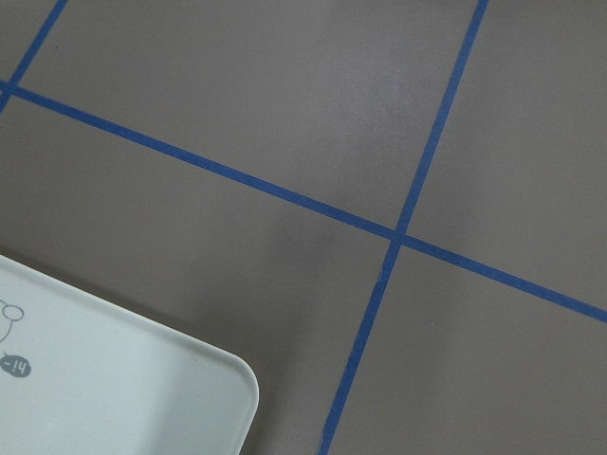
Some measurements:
is the spot at pixel (189, 314) nearer to camera compared to the spot at pixel (455, 24)
Write 1 for yes and 0 for no. 1
From the camera, how far is the spot at pixel (115, 343)? Roughly is fine. Say it as you would aloud. Three hundred seventy-six millimetres.
Let me know the depth of the spot at pixel (543, 158). Roughly is fine. Say it as you would aloud. Four hundred nineteen millimetres.
Depth of the spot at pixel (159, 138) from the viewer? Roughly is fine. Say it as you would aloud. Four hundred eighteen millimetres.
More than 700 millimetres between the camera and the spot at pixel (211, 138)? Write 1 for yes and 0 for no. 0
